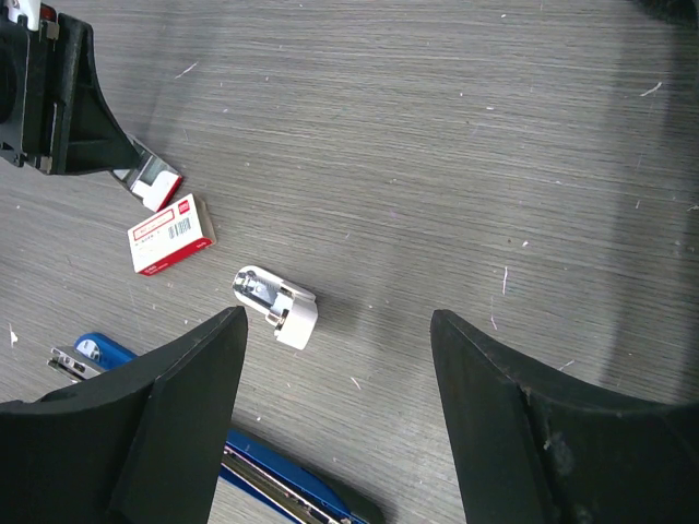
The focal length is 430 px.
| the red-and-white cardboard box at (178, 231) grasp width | 4.1 centimeters |
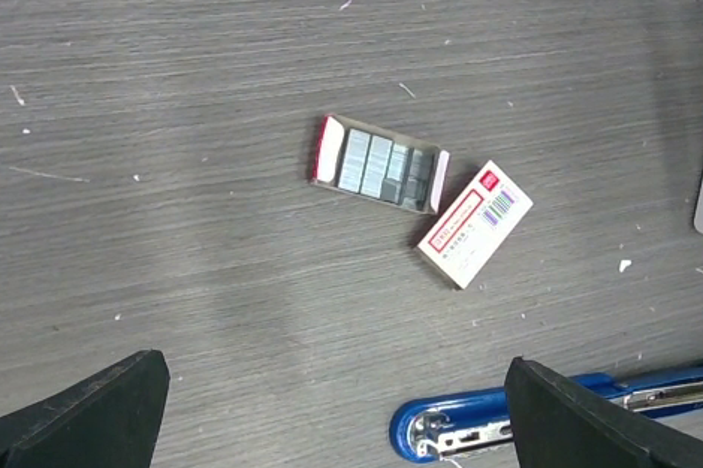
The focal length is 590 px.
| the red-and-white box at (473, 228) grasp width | 3.6 centimeters |
